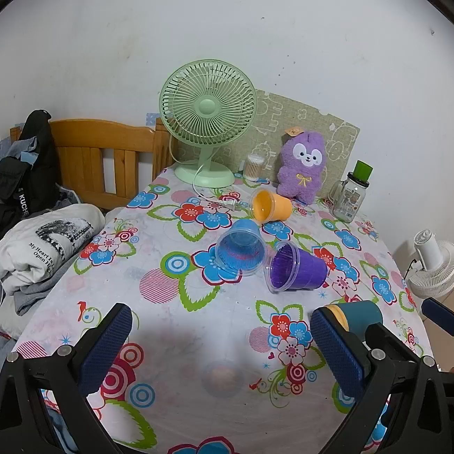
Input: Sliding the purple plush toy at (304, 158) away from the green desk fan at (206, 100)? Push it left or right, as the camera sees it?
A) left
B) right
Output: B)
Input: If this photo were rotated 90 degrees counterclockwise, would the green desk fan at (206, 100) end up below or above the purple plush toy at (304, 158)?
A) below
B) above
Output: A)
